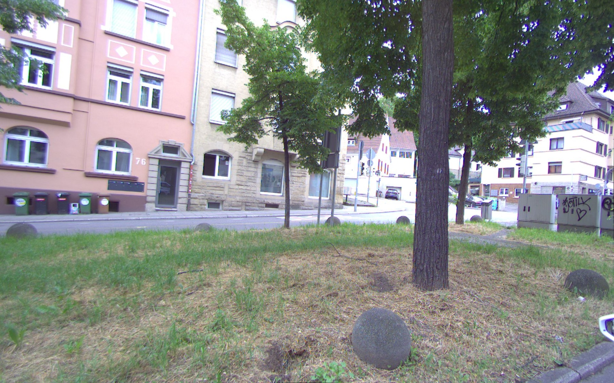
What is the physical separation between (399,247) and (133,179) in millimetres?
14079

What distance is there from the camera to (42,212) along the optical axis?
13408 mm

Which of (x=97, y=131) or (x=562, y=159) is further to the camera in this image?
(x=562, y=159)

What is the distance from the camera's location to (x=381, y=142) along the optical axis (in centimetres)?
4976

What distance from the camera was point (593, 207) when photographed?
428 inches

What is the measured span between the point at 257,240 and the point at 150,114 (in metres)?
12.6

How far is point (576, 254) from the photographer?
259 inches

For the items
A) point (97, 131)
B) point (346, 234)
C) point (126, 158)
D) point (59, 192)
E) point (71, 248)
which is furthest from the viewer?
point (126, 158)

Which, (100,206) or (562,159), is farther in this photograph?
(562,159)

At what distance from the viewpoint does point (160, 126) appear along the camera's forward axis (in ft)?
52.4

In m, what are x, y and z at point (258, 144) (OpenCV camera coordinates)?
(-2.87, -2.70, 17.81)

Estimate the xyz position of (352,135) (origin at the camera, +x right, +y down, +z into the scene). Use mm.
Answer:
(865, -1108, 6248)

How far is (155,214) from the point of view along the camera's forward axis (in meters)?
14.0

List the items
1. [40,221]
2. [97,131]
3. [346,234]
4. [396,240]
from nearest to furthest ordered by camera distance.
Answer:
[396,240], [346,234], [40,221], [97,131]

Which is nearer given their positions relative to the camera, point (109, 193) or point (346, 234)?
point (346, 234)

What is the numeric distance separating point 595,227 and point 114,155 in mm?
22923

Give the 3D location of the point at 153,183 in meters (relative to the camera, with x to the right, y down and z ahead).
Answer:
(-7.88, -0.50, 15.90)

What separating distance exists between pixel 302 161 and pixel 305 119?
4.54 feet

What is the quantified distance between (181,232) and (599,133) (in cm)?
5488

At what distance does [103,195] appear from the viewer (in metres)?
14.4

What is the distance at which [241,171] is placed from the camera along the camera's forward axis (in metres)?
18.2

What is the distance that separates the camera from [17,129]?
1649 cm

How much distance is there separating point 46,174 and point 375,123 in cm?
1511
